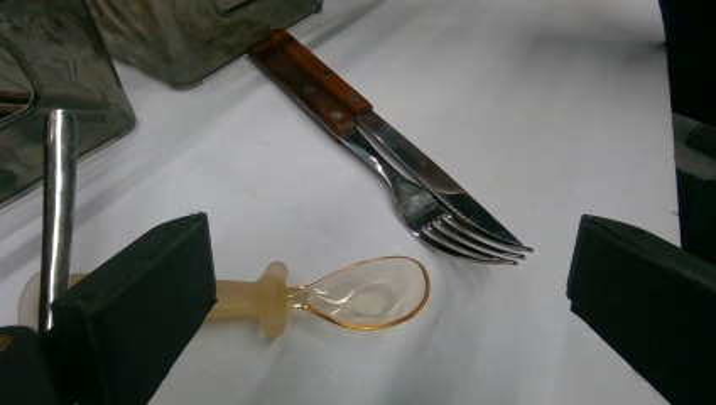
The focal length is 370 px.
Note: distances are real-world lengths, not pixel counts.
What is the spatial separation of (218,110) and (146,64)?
52 millimetres

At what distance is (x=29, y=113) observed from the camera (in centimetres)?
14.3

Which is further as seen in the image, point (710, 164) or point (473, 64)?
point (710, 164)

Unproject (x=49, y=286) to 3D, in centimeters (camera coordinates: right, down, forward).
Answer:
(-8.7, 2.4, 10.3)

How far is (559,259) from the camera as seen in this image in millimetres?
164

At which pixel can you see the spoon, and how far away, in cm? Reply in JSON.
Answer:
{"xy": [363, 292], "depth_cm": 14.3}

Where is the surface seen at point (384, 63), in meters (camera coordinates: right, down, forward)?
(0.018, -0.096, 0.253)

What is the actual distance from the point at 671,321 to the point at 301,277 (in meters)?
0.11

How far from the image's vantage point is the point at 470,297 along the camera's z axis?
0.482 ft

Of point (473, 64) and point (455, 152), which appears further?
point (473, 64)

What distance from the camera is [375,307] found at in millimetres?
139

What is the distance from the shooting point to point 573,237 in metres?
0.17

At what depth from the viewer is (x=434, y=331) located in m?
0.14

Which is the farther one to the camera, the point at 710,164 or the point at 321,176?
the point at 710,164

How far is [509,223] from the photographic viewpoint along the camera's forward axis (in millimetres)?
174

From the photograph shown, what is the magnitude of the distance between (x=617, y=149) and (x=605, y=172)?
27mm

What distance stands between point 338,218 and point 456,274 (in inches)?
2.22

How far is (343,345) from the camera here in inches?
5.11
